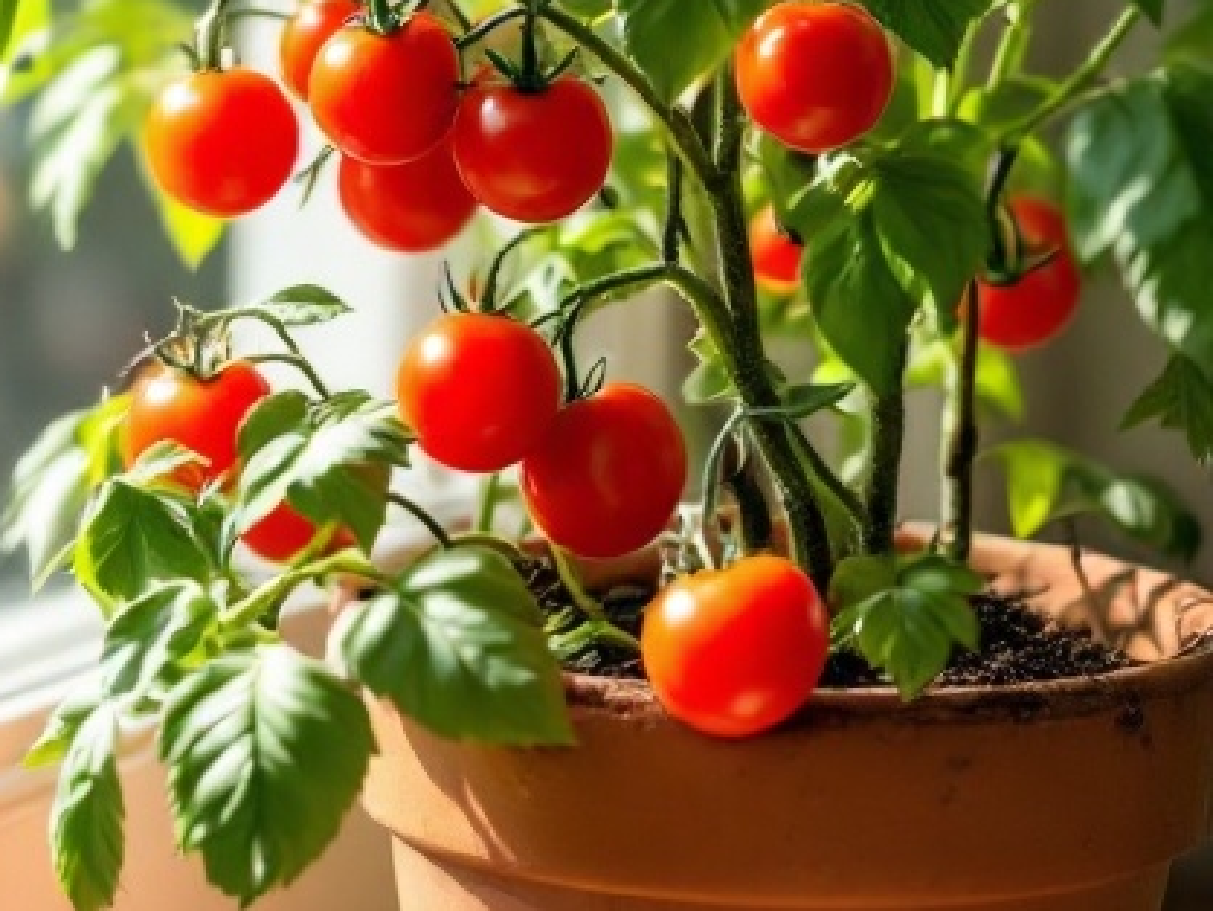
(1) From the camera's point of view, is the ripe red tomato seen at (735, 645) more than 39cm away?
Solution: yes
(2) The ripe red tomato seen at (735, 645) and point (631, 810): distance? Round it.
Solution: 4cm
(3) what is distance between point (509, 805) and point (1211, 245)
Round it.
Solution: 16cm
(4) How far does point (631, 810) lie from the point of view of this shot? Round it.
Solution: 84cm
